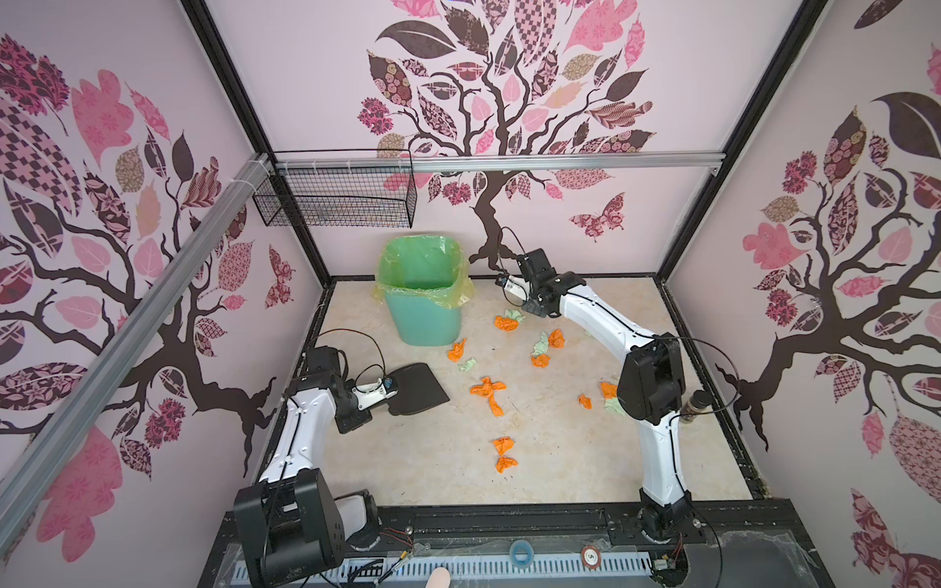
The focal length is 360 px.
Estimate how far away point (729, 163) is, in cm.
92.6
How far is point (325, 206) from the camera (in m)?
1.07
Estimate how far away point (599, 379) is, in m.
0.99
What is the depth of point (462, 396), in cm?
94.9
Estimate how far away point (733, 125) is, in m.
0.89
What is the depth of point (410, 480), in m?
0.83
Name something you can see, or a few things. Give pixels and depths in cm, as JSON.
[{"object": "black wire basket", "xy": [385, 197], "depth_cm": 81.9}, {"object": "green trash bin", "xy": [424, 280], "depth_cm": 102.9}, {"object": "black base rail", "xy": [411, 535], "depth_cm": 74.6}]
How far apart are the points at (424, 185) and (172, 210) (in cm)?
56.9
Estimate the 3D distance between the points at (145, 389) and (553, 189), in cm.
102.1
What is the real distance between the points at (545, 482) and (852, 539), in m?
0.57
